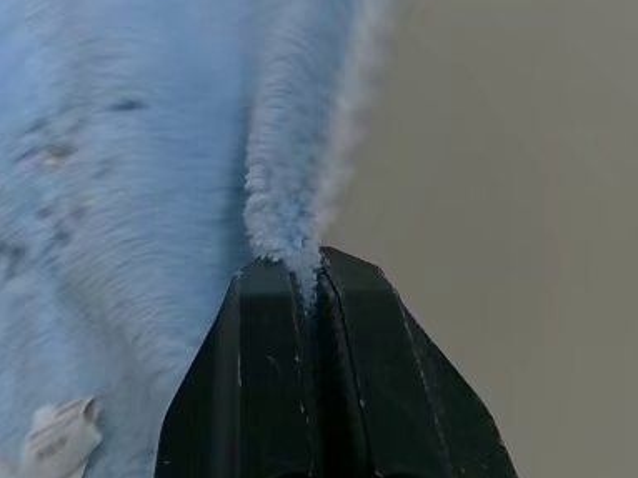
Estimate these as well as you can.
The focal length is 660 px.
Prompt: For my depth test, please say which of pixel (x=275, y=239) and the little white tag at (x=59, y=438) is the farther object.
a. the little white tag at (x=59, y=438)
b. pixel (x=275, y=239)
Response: a

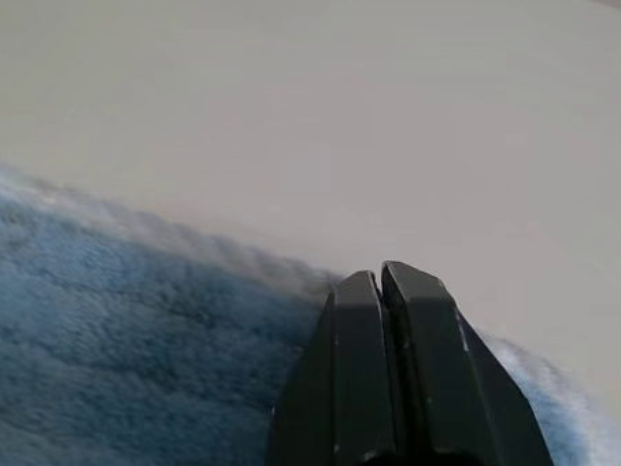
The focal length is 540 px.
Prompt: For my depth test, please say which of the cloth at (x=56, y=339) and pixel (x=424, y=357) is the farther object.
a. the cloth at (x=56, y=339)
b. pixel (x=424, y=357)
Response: a

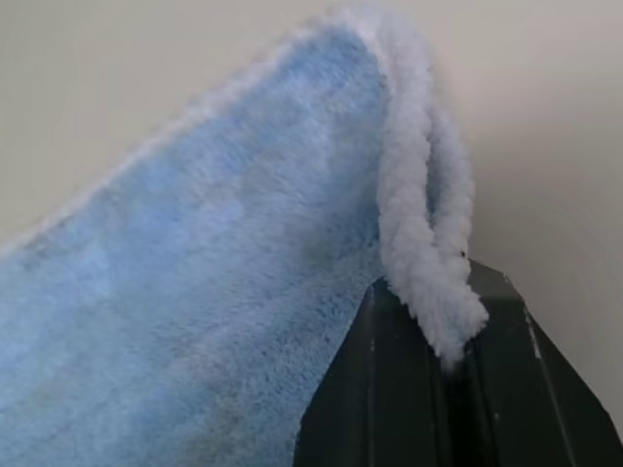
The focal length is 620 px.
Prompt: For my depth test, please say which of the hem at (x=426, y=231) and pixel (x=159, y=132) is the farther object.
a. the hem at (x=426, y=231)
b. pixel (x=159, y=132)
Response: b

